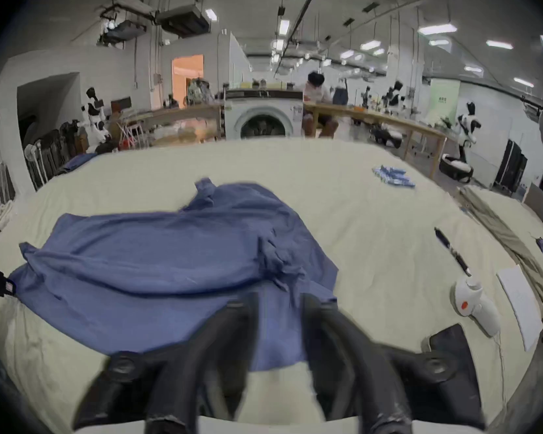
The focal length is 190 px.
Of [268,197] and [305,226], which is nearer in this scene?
[305,226]

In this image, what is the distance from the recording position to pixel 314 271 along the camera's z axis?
0.826ft

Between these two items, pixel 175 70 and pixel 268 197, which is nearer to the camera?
pixel 268 197

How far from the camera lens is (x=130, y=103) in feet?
12.350

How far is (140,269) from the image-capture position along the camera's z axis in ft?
0.815

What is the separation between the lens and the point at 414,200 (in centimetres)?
43.0

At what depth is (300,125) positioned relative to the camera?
133.1 centimetres

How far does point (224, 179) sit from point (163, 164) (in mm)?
326

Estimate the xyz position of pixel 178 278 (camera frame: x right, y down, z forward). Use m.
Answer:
(-0.137, 0.091, 0.245)

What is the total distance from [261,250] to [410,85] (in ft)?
24.054

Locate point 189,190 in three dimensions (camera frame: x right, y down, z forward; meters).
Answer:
(-0.211, -0.067, 0.449)

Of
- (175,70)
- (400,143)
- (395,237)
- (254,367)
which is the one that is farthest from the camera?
(175,70)

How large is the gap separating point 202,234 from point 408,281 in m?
0.357

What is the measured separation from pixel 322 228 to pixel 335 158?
44.4 cm

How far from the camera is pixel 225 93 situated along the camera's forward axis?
3.803 feet

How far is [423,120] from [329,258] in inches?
212.28

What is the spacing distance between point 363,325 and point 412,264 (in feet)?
0.514

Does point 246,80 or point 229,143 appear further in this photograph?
point 246,80

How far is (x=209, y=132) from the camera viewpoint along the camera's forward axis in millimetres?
1683

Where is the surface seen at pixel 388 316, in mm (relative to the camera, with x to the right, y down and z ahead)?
(154, 133, 193)

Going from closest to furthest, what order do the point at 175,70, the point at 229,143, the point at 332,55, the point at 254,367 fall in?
1. the point at 254,367
2. the point at 229,143
3. the point at 175,70
4. the point at 332,55

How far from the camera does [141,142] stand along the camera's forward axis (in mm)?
3516

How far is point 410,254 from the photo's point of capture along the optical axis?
27.3 cm
